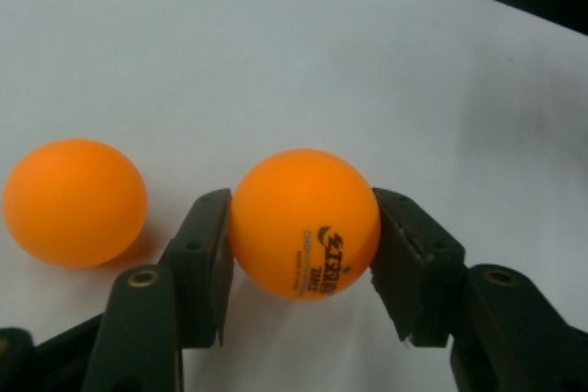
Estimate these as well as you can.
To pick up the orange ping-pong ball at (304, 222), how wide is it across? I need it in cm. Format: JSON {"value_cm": 3.3}
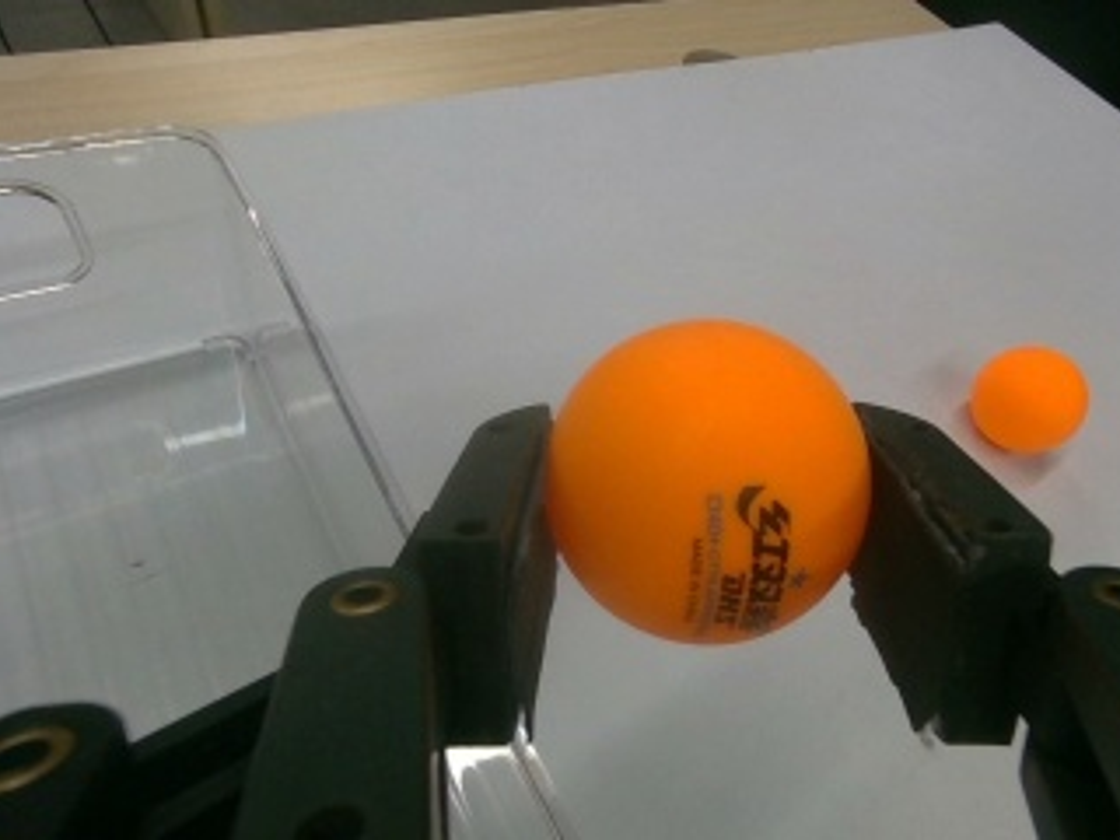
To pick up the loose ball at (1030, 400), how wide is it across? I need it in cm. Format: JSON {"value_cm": 4.0}
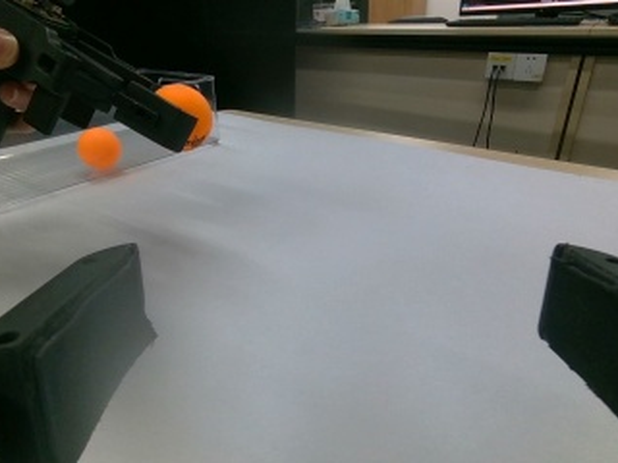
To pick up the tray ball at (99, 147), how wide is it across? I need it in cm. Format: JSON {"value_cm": 3.7}
